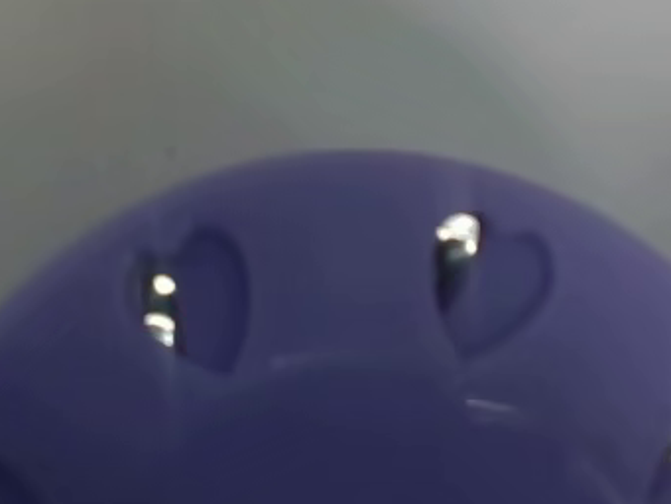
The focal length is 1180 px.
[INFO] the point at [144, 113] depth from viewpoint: 14 cm
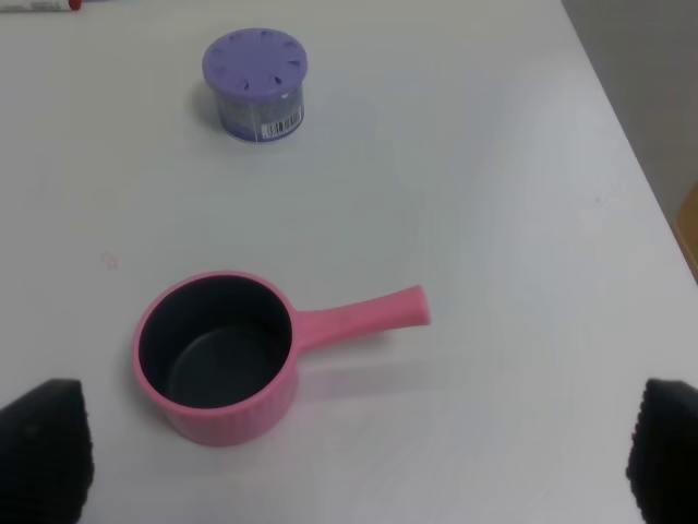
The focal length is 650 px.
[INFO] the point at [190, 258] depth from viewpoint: 44 cm
